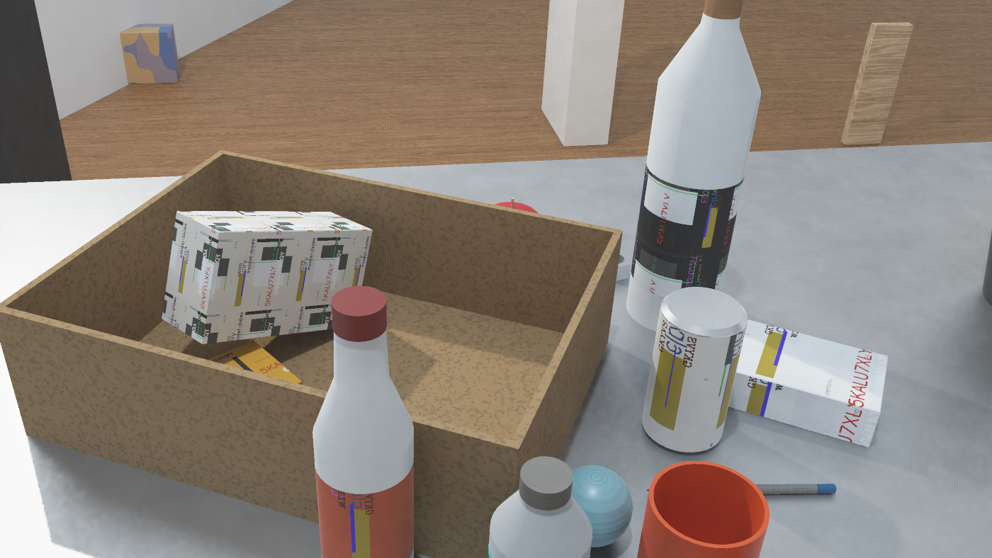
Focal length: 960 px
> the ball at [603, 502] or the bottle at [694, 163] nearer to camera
ball
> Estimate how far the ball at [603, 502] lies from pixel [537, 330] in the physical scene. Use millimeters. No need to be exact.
274
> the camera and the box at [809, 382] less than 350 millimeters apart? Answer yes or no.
No.
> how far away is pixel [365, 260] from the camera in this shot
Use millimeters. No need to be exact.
872
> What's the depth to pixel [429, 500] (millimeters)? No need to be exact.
643
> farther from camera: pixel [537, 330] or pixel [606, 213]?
pixel [606, 213]
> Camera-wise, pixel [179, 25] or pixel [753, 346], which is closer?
pixel [753, 346]
